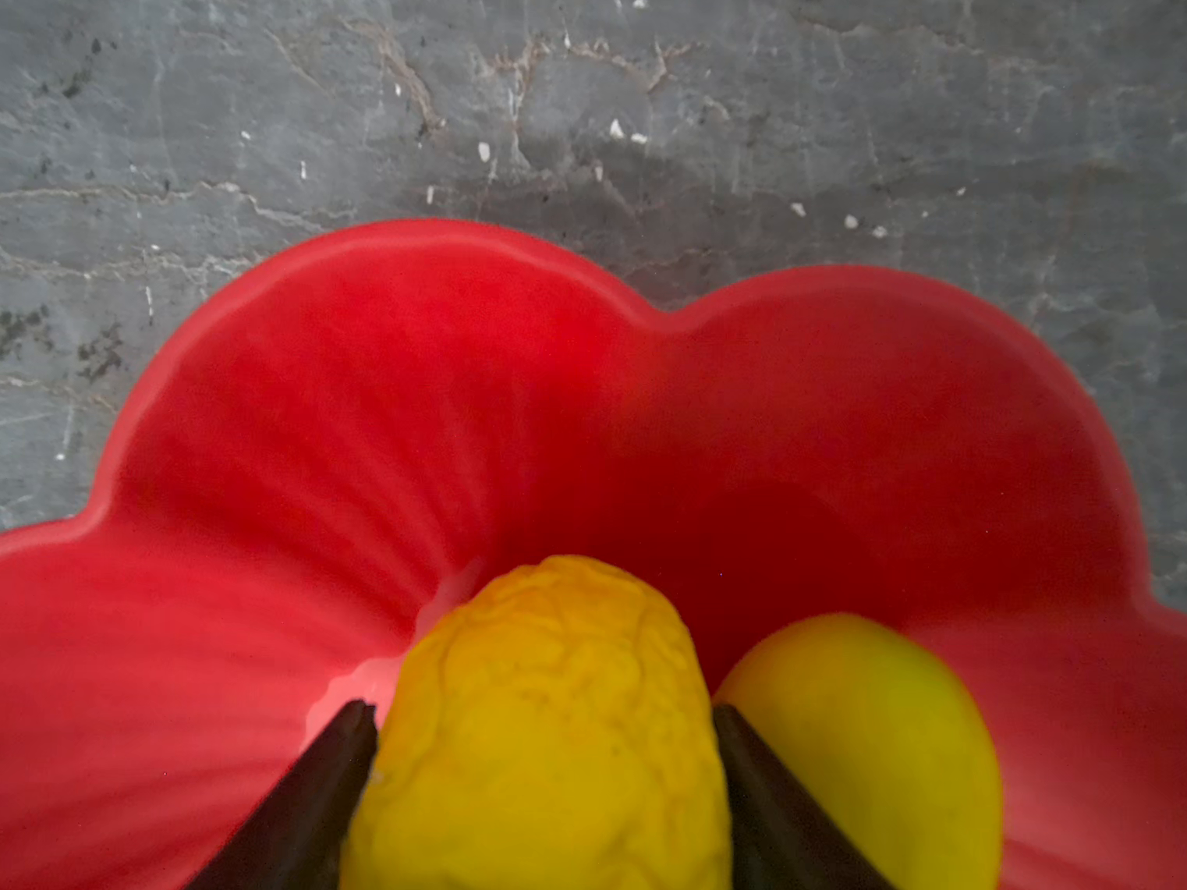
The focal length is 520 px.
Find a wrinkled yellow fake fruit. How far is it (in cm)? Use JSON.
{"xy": [545, 769], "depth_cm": 6.5}
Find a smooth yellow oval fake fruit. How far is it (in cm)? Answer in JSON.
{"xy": [862, 710], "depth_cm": 8.3}
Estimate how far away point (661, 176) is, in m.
0.126
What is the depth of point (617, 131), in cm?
12.5
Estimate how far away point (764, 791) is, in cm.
7.1
